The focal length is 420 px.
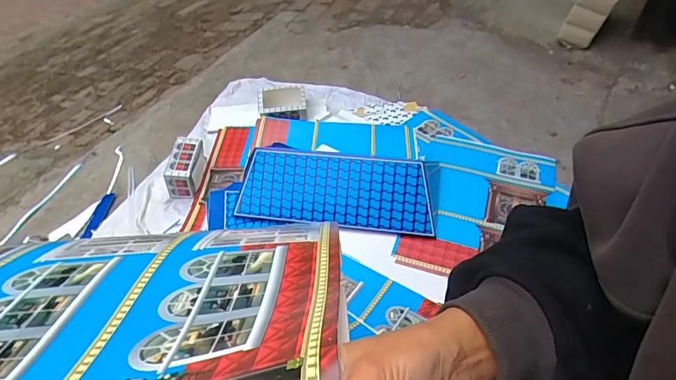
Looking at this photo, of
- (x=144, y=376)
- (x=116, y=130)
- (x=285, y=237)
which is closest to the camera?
(x=144, y=376)

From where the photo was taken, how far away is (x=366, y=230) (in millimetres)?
1058

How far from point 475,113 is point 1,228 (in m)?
1.52

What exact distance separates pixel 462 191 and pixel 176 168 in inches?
31.83

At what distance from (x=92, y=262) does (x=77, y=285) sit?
46mm

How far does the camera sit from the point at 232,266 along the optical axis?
1.446ft

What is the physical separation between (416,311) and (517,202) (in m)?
0.47

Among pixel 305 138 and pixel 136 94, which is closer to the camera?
pixel 305 138

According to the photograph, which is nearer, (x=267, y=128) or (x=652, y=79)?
(x=267, y=128)

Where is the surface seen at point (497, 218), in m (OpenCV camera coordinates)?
(0.416, 0.074, 1.089)

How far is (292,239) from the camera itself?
500mm

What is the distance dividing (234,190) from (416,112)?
0.70 metres

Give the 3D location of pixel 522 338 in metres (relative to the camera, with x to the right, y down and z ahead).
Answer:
(0.126, 0.102, 0.287)

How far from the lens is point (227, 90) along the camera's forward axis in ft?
4.97

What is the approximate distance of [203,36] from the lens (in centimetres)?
206.0

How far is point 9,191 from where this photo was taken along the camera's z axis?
4.260 feet

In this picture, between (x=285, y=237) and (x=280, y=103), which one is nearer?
(x=285, y=237)

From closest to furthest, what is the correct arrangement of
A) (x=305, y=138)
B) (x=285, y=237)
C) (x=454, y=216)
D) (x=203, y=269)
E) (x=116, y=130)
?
(x=203, y=269) → (x=285, y=237) → (x=454, y=216) → (x=305, y=138) → (x=116, y=130)

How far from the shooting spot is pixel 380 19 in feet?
8.27

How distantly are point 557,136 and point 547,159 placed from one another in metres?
0.17

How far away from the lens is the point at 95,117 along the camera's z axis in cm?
162.1

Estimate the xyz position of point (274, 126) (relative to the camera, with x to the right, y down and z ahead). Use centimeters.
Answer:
(-20.7, -20.9, 137.1)

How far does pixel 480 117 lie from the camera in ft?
4.82
